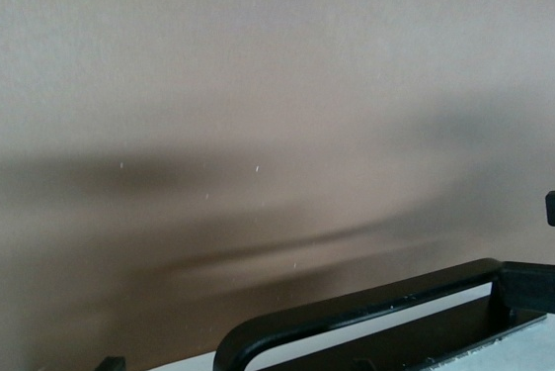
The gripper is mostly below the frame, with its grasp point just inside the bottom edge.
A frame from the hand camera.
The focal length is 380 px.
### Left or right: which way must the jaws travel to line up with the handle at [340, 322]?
right

